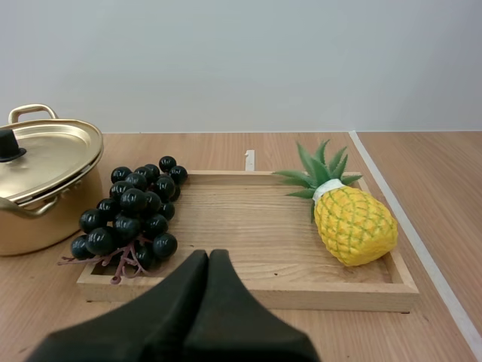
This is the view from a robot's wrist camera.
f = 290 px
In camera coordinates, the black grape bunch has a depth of 225 mm.
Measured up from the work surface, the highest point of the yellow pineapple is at 66 mm.
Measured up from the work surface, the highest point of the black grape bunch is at 73 mm.
